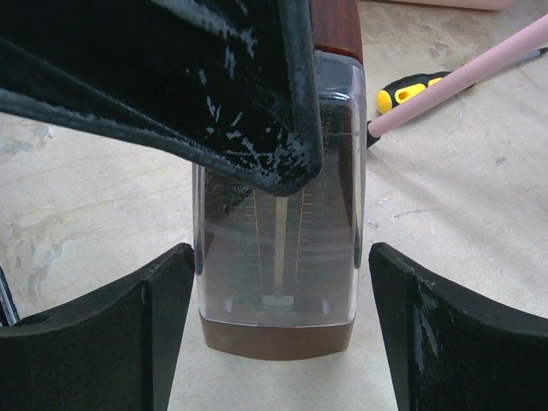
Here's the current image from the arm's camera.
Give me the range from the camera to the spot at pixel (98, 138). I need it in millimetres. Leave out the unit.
316

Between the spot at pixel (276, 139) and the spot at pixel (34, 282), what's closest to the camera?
spot at pixel (276, 139)

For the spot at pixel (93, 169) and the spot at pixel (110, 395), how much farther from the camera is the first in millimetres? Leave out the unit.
224

